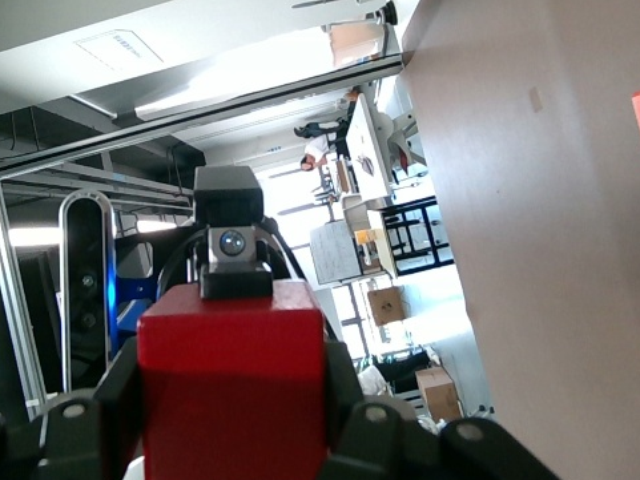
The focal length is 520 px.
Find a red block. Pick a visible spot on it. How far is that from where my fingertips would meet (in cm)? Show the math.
Where the fingertips would meet: at (242, 367), depth ≈ 16.4 cm
Red block: at (233, 370), depth ≈ 13.5 cm
Ahead = object depth − fingertip depth = 13.5 − 16.4 = -2.9 cm
Right of the fingertips ≈ 0.0 cm
Down from the fingertips ≈ -1.0 cm
Total distance = √(ahead² + right² + down²) = √((-2.9)² + 0.0² + (-1.0)²) = 3.1 cm
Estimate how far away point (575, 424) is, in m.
0.747
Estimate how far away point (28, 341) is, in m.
1.409
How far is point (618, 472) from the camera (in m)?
0.643
